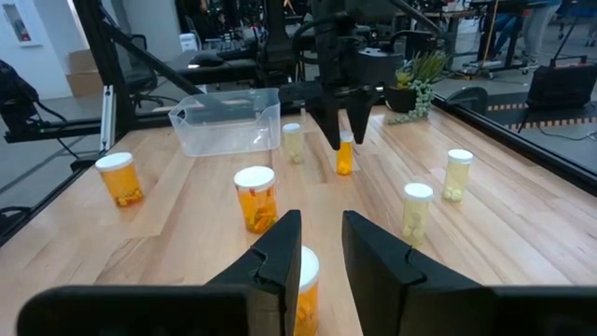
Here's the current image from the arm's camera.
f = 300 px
Prompt: If someone meant to list the white-capped amber bottle @ (459, 155) and the white cap @ (115, 161) from right to left but mistakenly went left to right, which would they name first, the white-capped amber bottle @ (459, 155) or the white cap @ (115, 161)?
Response: the white cap

Prompt: Sweeping across the picture rightward, which of the white cap @ (115, 161) or the white-capped amber bottle @ (459, 155) gets touched first?
Response: the white cap

